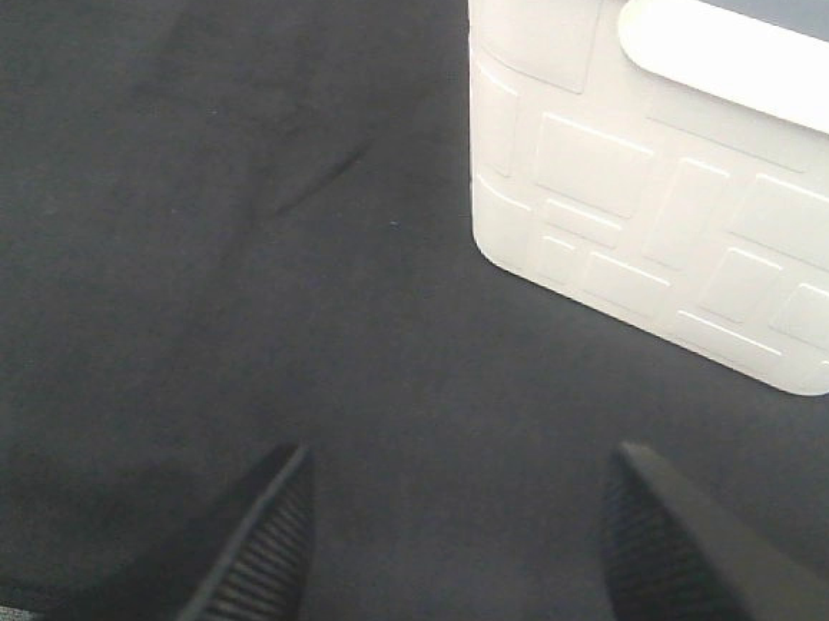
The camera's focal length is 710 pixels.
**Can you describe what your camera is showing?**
A white container with a raised pattern of rectangles sits at the upper right on a dark cloth-like surface, with my two ridged gripper fingers at the bottom of the view.

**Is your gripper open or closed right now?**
It's open.

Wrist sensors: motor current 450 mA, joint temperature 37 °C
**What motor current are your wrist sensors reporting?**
450 mA

**Is the white bin located at (687, 206) inside 130 mm of the manipulator's finger tips?**
nope

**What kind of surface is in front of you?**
It's a dark, fabric-like surface with a few faint creases and small specks.

